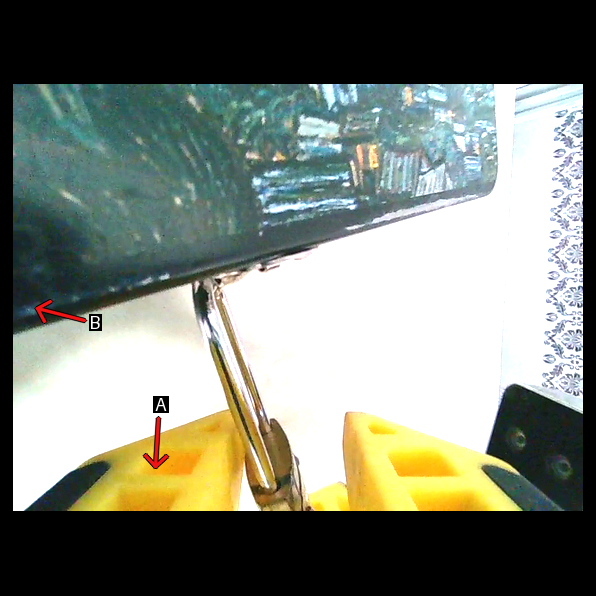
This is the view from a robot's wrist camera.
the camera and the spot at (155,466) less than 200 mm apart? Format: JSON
{"answer": true}
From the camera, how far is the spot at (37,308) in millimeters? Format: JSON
{"answer_mm": 40}
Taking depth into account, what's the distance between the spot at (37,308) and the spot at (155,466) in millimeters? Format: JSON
{"answer_mm": 44}
